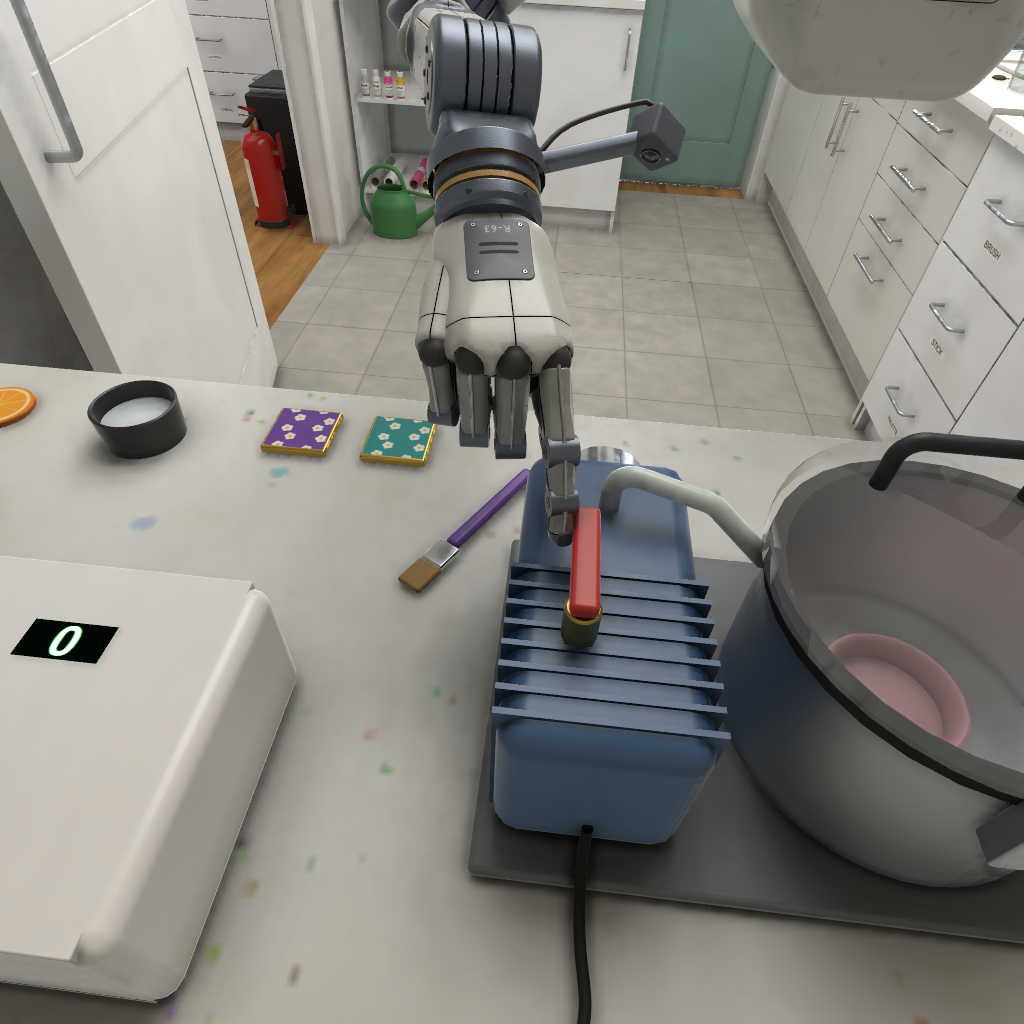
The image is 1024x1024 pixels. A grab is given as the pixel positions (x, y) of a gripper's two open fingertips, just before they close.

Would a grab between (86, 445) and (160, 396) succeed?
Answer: Yes

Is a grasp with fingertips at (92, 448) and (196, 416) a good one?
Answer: Yes

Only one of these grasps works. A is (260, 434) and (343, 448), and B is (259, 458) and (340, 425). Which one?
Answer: A

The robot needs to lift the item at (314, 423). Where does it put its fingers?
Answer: [[261, 431], [347, 438]]

